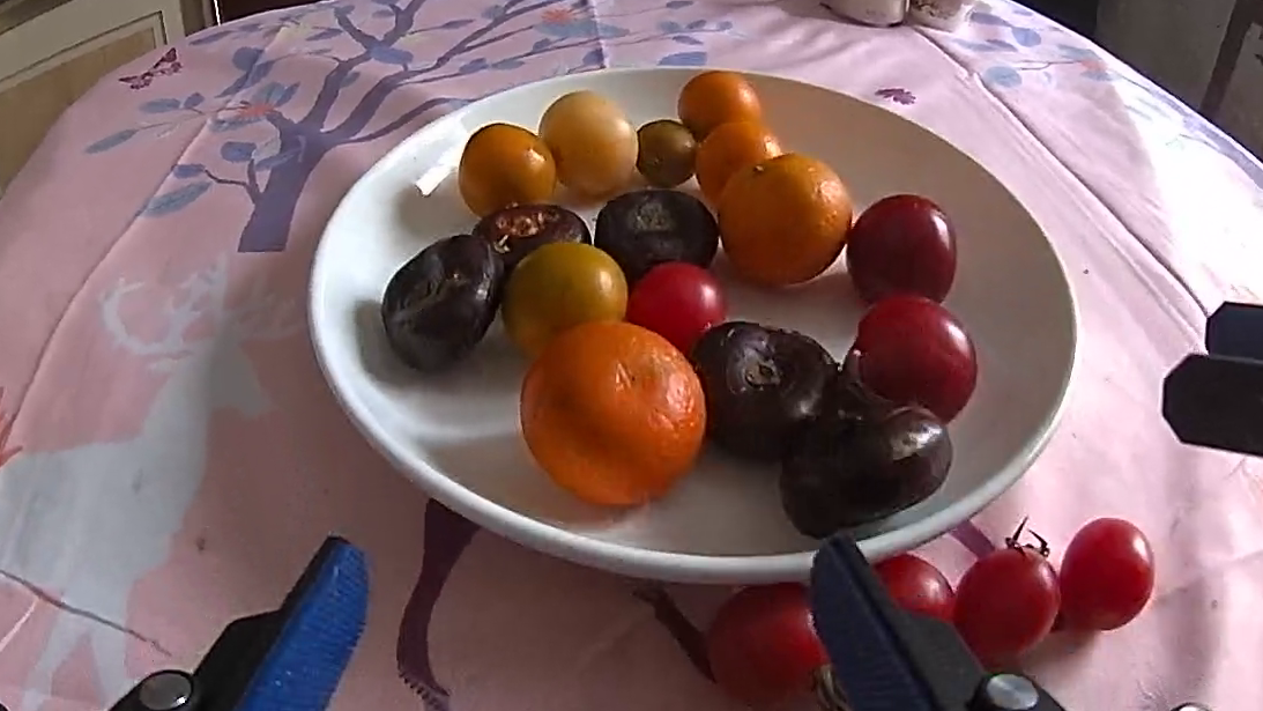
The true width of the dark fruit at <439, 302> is 4.2 cm.
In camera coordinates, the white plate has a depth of 19.6 cm.
